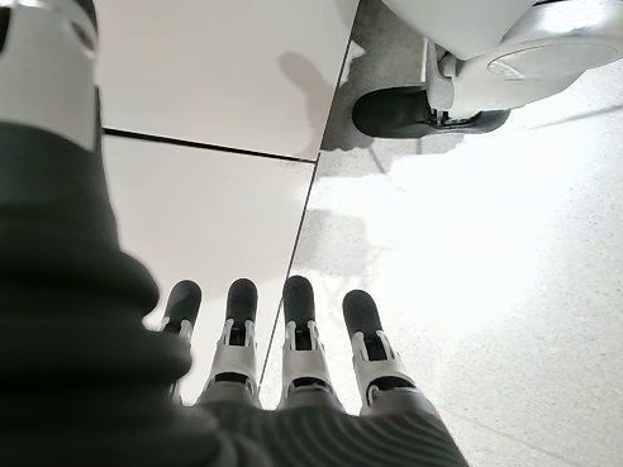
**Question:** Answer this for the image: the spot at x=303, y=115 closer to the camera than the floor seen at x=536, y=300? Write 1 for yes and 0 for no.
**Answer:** 1

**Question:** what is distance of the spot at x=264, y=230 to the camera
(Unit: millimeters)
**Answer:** 443 millimeters

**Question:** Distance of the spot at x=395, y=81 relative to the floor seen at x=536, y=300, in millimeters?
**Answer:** 353 millimeters

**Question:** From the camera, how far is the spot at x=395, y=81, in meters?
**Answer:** 0.595 meters

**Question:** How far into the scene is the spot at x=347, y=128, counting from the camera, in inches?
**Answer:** 24.0 inches

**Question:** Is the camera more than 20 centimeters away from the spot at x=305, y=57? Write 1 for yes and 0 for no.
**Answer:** 1

